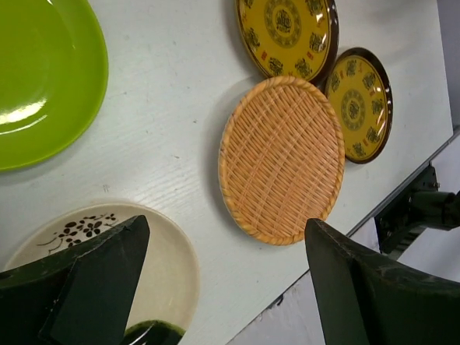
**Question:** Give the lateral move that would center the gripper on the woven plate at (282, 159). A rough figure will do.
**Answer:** 6 centimeters to the right to line up with the woven plate at (282, 159).

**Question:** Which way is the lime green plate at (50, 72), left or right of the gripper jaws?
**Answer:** It's left for the lime green plate at (50, 72).

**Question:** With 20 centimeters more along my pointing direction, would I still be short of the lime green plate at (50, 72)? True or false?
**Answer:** false

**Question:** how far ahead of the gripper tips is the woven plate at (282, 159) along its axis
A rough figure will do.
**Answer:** 16 centimeters.

